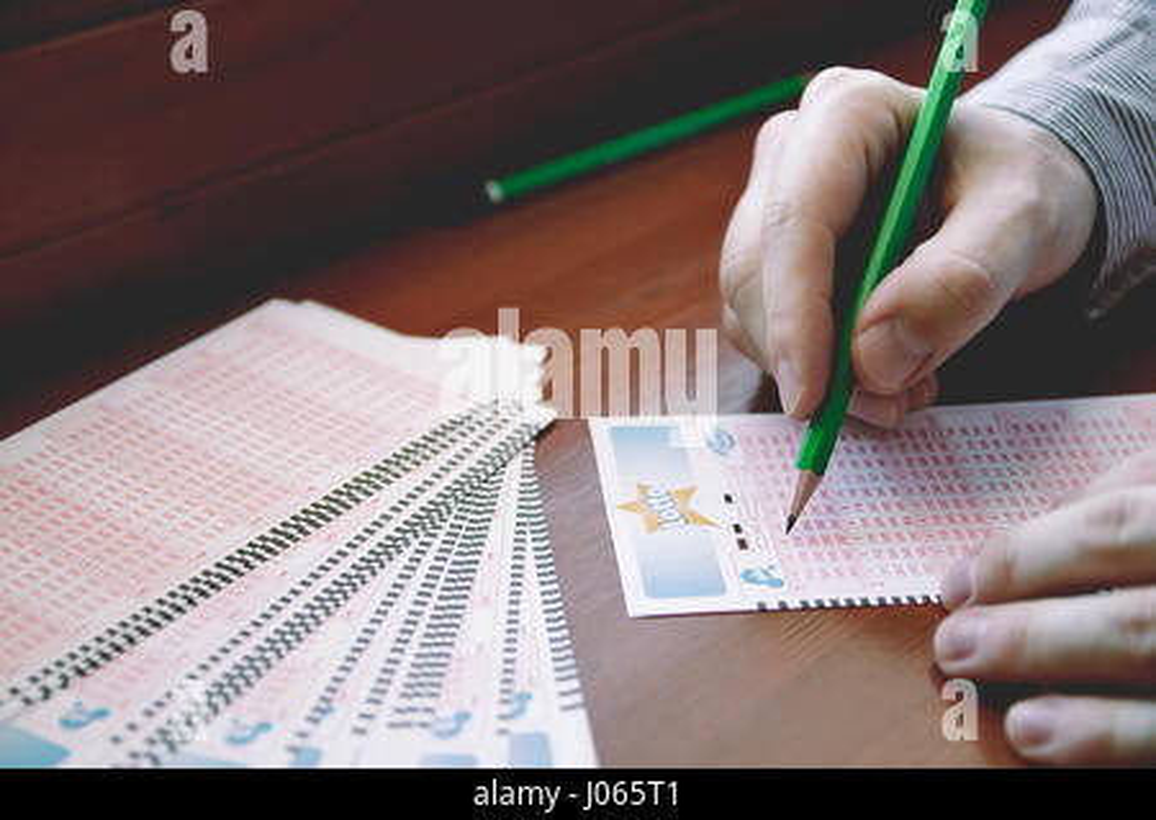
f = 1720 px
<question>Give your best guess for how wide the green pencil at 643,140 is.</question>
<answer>0.6 cm</answer>
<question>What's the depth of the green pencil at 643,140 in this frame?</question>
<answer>55.3 cm</answer>
